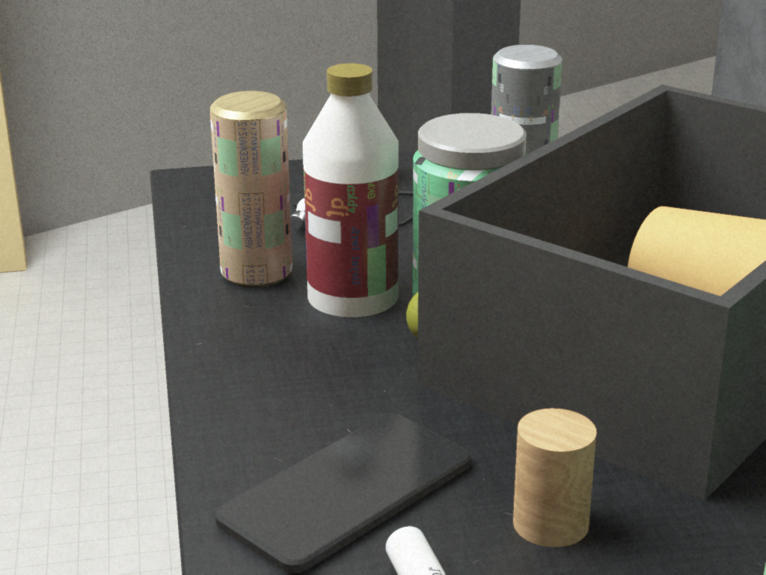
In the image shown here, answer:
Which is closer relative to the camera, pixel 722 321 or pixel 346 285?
pixel 722 321

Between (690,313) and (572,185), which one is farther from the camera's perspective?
(572,185)

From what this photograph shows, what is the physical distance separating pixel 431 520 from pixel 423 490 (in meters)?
0.021

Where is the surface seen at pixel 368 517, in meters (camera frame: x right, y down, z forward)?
(-0.008, 0.122, 0.709)

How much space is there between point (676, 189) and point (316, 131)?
0.298m

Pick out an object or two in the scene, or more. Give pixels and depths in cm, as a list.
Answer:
- can (252, 188): 92.8 cm
- cylinder (553, 477): 67.9 cm

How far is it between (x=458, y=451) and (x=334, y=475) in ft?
0.242

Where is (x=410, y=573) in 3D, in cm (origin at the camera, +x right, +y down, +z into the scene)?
(1.3, 14.0, 65.3)

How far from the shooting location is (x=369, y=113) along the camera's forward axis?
88.1 centimetres

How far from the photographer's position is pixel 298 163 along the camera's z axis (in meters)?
1.184

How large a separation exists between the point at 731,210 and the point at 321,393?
14.06 inches

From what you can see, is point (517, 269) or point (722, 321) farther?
point (517, 269)

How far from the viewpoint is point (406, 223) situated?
3.495ft

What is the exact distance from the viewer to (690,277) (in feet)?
2.784

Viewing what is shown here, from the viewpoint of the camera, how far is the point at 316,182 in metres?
0.891

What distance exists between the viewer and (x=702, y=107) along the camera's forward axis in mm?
975

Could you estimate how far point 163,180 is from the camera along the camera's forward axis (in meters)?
1.151

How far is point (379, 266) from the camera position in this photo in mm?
916
